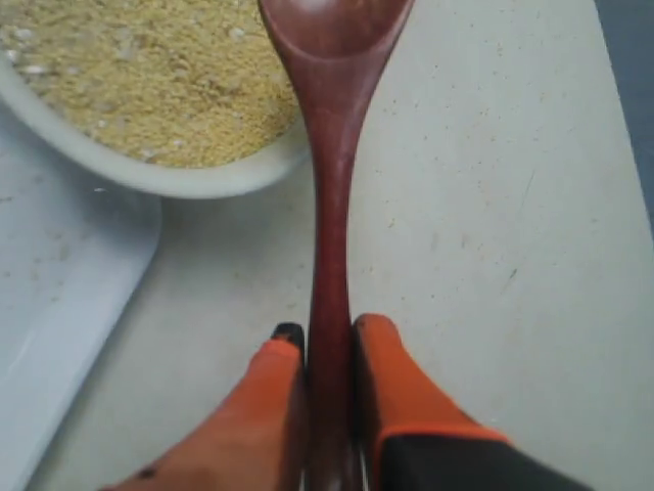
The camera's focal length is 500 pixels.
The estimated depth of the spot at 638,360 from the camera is 48 cm.
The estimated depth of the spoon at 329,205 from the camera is 11 cm.
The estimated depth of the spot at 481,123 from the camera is 31 cm.
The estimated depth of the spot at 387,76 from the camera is 26 cm.
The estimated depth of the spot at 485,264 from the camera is 32 cm.
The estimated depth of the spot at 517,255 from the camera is 34 cm.
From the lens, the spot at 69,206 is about 18 cm away.
